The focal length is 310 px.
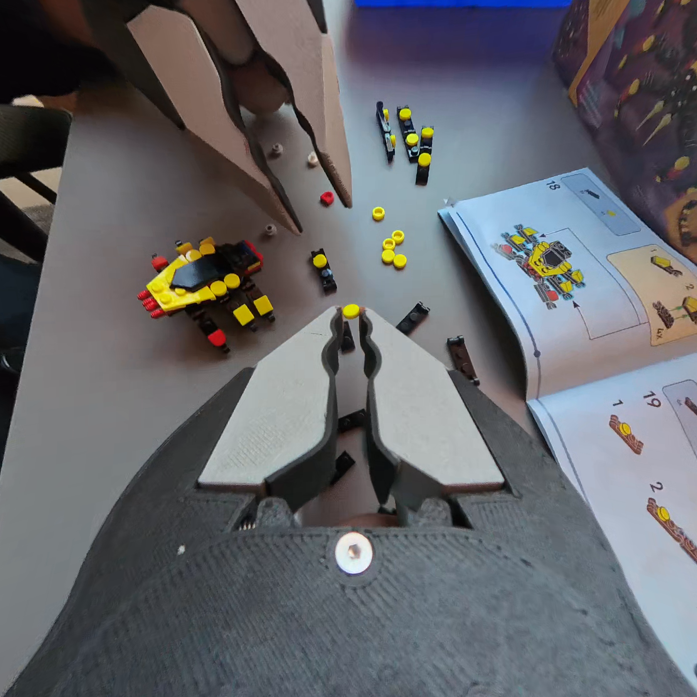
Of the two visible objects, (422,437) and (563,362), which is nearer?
(422,437)

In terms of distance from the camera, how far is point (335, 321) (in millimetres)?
123

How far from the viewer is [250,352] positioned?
0.181 meters

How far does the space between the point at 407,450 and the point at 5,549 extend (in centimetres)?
22.2

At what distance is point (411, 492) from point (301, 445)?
0.087ft

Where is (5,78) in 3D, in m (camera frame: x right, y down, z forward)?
(-0.267, -0.210, 0.238)

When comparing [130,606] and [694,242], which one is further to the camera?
[694,242]

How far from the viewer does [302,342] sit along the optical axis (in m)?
0.108

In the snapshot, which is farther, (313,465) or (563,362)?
(563,362)

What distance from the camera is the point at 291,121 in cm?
22.9

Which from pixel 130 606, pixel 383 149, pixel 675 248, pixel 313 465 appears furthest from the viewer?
pixel 383 149

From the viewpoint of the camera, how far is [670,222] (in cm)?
16.4

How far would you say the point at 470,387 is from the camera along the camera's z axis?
0.294ft

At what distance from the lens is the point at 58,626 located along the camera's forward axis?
0.047 meters

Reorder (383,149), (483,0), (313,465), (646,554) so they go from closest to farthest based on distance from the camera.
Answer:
(313,465) < (646,554) < (383,149) < (483,0)

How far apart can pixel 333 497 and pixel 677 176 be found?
0.242 meters

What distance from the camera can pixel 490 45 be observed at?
0.768 feet

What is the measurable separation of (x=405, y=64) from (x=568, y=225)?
0.594ft

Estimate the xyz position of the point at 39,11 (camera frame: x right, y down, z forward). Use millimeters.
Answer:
(-206, -225, 203)

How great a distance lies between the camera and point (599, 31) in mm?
181

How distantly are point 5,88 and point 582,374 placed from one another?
0.462 metres

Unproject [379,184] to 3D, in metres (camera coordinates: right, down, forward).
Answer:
(0.021, -0.111, 0.207)

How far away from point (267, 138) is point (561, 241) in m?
0.210
